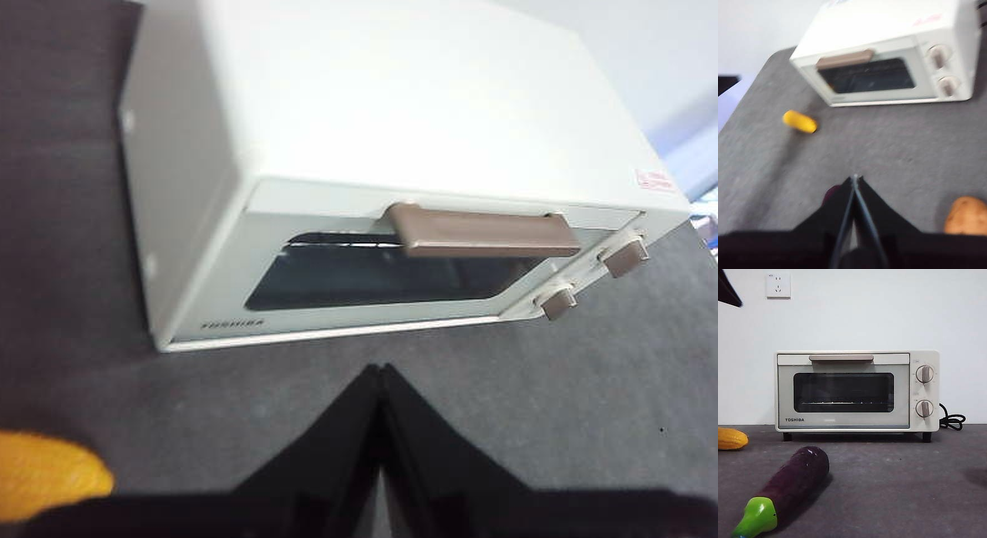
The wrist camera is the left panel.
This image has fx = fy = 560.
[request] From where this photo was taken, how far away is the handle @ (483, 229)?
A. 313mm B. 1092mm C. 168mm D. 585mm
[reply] A
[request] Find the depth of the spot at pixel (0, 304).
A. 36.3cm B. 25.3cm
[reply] A
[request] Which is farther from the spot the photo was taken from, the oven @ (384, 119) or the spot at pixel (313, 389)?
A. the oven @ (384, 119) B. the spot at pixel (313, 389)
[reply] B
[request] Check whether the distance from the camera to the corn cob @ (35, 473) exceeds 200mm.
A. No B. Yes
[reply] B
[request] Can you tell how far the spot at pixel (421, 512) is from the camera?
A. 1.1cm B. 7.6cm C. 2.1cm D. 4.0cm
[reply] B
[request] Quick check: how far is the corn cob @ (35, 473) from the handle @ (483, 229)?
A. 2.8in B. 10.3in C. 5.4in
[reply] B
